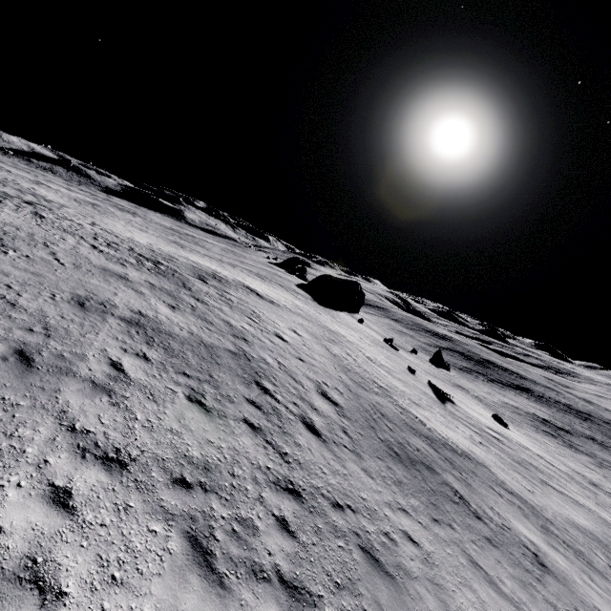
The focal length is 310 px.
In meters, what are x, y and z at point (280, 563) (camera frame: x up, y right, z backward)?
(-4.89, -0.48, -5.78)

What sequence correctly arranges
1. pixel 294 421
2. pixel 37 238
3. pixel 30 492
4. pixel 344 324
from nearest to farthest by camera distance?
pixel 30 492 < pixel 294 421 < pixel 37 238 < pixel 344 324

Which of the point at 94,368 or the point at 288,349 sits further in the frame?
the point at 288,349

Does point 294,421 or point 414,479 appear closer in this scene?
point 294,421

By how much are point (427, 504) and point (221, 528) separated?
7885 mm

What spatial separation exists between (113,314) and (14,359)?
4.15 metres

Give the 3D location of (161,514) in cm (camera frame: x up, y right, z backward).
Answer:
(-368, -254, -539)

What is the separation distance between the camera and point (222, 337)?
45.5 feet

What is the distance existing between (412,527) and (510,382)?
86301 mm

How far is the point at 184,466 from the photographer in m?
6.51

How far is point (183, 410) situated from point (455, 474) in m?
12.1

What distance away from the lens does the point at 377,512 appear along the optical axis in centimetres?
868

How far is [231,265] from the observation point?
44219mm

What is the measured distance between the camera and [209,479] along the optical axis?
656 centimetres

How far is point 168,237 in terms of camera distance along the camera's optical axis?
53.8 meters

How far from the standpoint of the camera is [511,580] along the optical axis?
29.5ft

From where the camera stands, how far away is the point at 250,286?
31.0 metres

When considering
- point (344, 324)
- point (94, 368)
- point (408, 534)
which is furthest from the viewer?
point (344, 324)

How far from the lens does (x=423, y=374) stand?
3959cm

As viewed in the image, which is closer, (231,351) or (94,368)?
(94,368)

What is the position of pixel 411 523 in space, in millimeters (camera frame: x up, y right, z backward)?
(-6494, 3169, -9094)

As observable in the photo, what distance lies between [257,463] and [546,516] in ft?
51.8

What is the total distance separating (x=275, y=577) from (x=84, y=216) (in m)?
38.6
